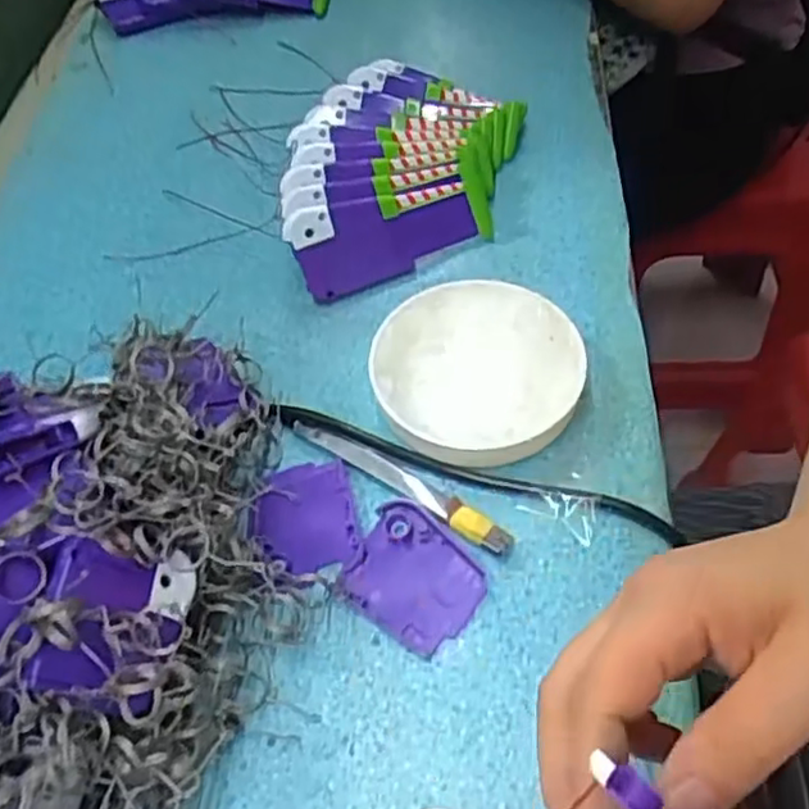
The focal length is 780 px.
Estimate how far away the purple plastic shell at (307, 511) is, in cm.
36.9
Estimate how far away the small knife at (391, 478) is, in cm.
37.3
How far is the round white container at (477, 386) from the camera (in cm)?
40.1
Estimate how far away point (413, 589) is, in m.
0.343
